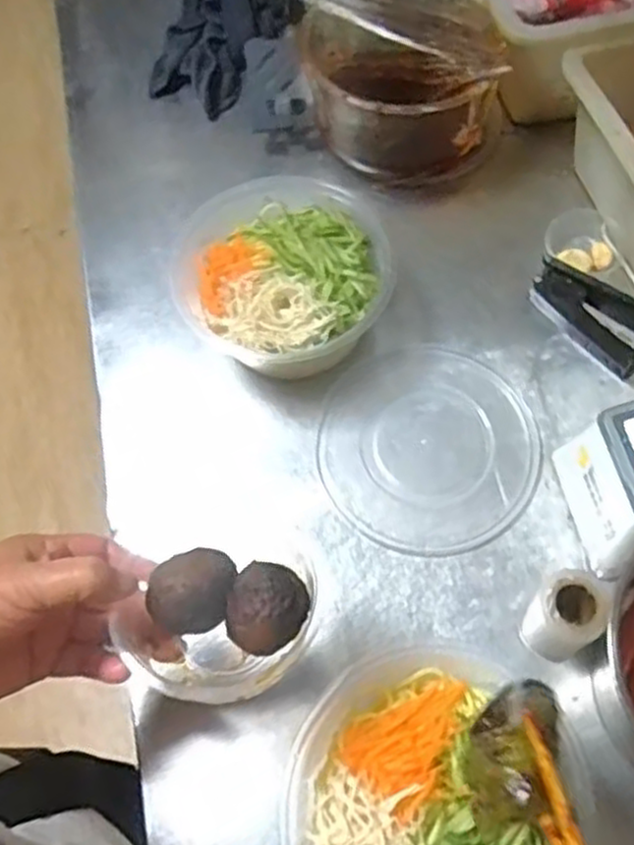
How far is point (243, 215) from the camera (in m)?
0.560
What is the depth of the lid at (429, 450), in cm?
57.8
